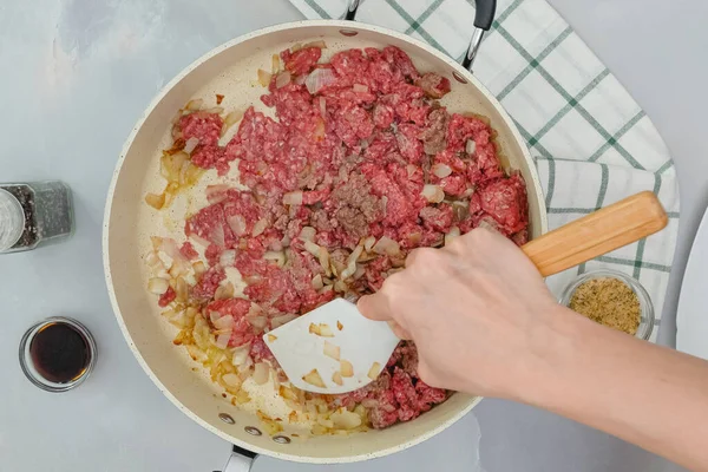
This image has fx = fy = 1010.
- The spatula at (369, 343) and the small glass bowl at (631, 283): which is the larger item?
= spatula
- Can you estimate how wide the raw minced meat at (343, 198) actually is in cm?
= 24
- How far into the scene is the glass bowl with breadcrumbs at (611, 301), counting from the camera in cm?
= 72
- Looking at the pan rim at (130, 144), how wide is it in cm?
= 29
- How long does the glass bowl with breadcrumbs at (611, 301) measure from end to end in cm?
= 7
